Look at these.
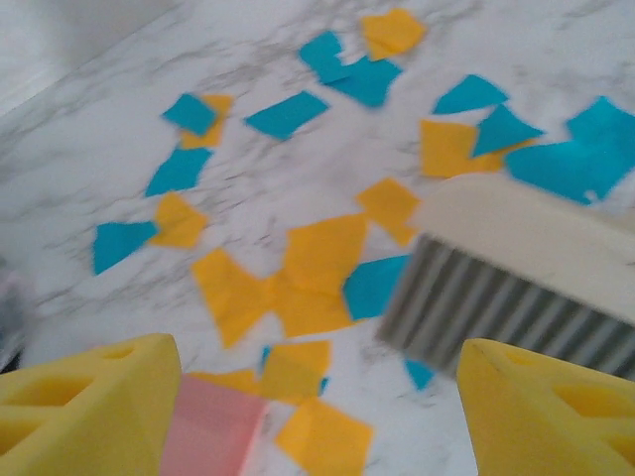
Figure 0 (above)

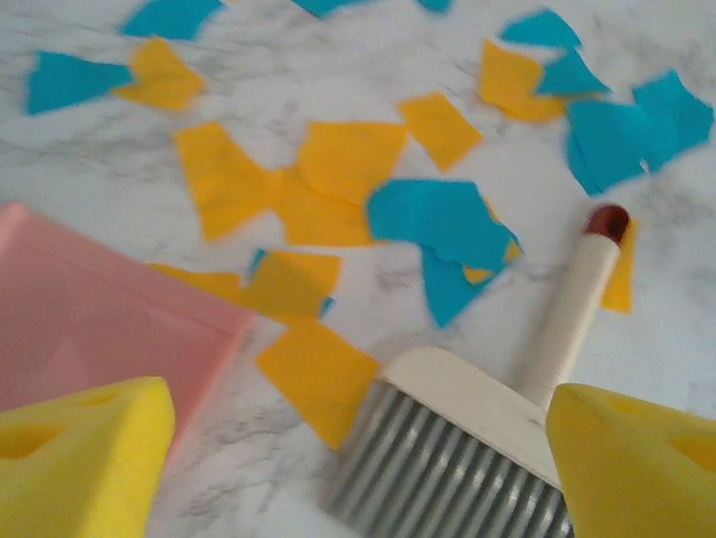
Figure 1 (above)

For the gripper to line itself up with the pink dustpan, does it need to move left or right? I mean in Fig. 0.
Left.

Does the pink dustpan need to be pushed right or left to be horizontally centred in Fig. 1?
Right.

